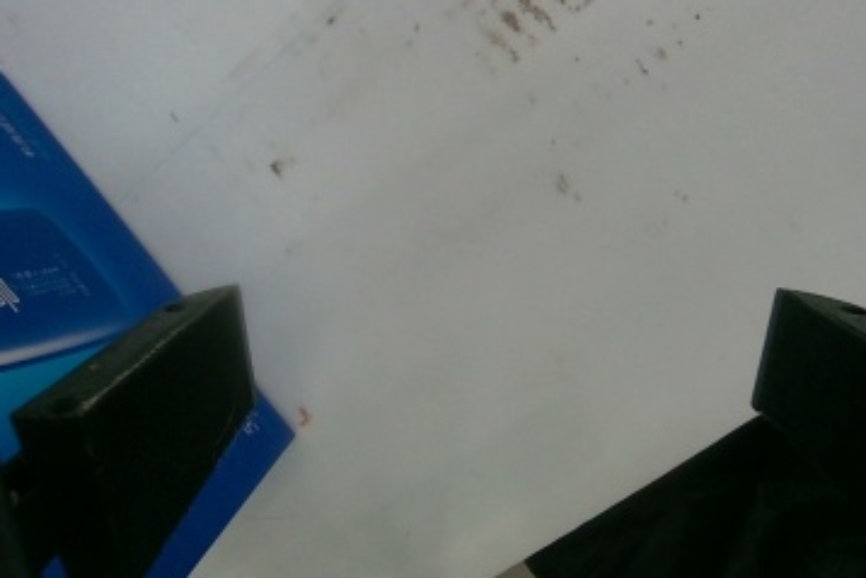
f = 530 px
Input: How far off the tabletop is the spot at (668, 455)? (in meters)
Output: Approx. 0.000 m.
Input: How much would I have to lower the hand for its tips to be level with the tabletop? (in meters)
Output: Approx. 0.159 m.
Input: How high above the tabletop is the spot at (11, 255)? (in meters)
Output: Approx. 0.078 m.
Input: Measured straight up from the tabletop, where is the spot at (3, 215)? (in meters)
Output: Approx. 0.067 m.
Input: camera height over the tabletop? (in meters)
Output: Approx. 0.269 m.
